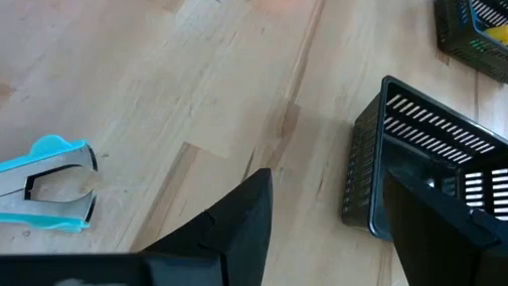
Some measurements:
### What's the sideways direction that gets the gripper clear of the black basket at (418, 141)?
left

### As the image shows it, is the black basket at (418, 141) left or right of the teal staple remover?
right

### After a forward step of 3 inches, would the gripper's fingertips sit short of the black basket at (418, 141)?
Yes.

